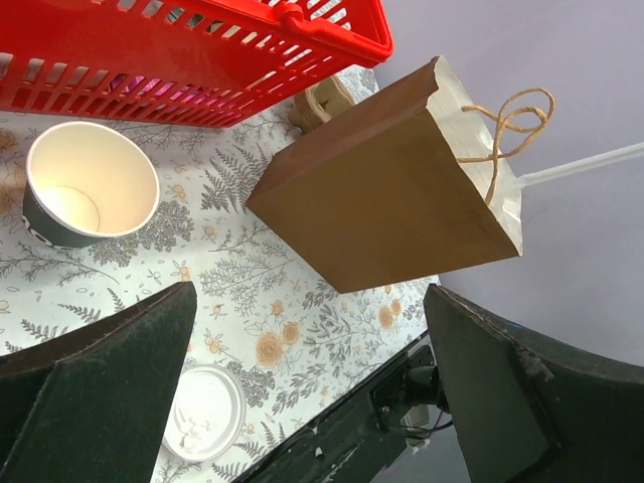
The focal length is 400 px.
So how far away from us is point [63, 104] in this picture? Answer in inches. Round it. 14 in
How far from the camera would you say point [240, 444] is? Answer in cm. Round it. 44 cm
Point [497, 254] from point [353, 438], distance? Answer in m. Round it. 0.33 m
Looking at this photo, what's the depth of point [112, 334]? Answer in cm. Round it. 9 cm
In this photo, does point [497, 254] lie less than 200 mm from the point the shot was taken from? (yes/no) no
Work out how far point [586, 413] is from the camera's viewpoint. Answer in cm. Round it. 6 cm
